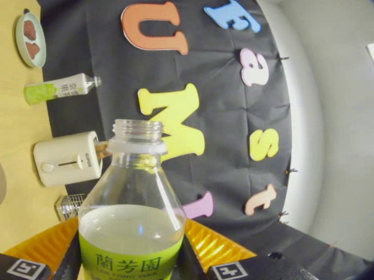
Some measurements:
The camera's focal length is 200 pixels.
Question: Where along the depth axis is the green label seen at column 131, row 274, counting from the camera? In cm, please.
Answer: The depth is 8 centimeters.

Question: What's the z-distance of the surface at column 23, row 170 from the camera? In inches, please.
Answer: 14 inches.

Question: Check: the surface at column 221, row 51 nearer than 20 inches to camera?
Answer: no

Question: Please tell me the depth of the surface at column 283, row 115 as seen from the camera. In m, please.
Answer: It's 1.12 meters away.

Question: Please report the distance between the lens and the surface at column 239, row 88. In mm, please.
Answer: Maybe 952 millimeters.

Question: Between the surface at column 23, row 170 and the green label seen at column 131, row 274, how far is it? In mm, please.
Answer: Somewhere around 438 millimeters.

